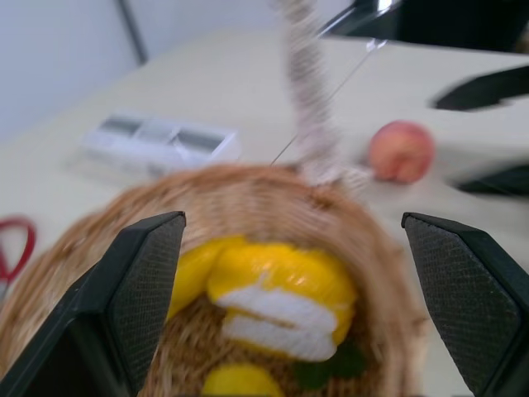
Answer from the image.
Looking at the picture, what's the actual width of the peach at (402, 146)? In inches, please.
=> 2.3 inches
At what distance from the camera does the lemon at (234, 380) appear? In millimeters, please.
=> 166 millimeters
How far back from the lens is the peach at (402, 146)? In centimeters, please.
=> 29.4 centimeters
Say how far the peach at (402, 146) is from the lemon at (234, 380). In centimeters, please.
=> 23.6 centimeters
